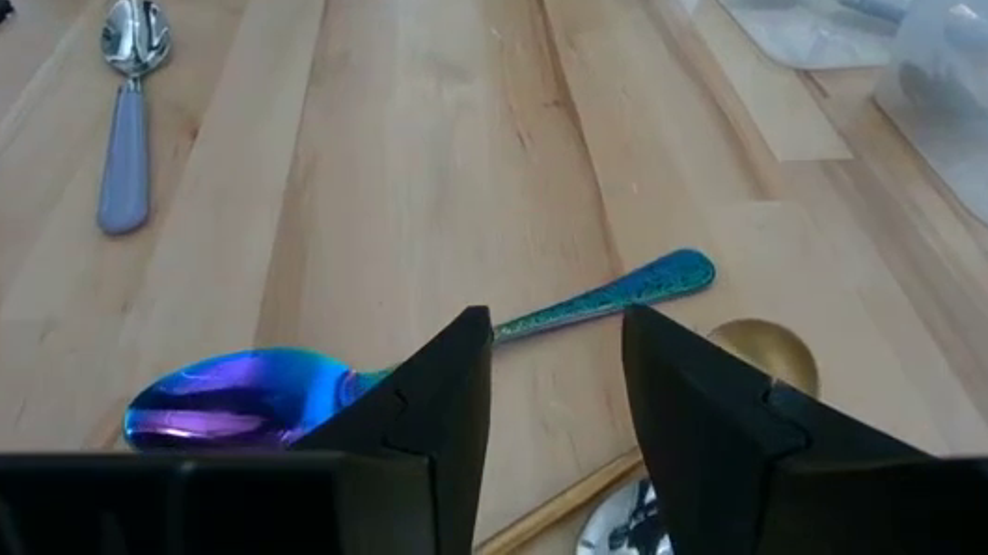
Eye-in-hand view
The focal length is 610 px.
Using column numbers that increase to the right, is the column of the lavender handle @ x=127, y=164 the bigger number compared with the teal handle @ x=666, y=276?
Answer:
no
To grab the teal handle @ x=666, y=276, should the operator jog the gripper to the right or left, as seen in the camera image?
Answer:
right
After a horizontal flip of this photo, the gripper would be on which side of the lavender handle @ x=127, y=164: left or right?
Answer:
left
